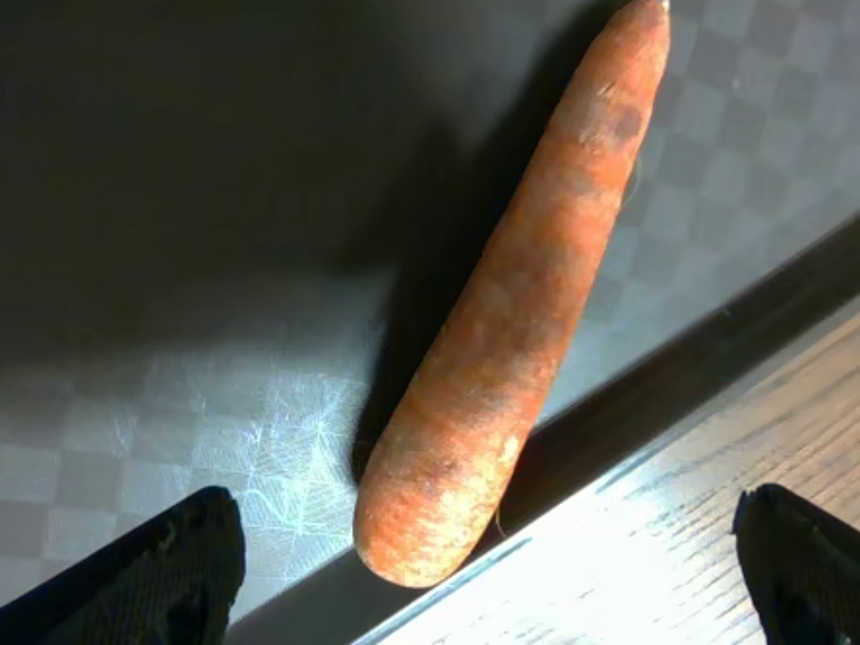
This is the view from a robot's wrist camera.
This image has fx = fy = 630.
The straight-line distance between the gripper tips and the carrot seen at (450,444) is 3 cm.
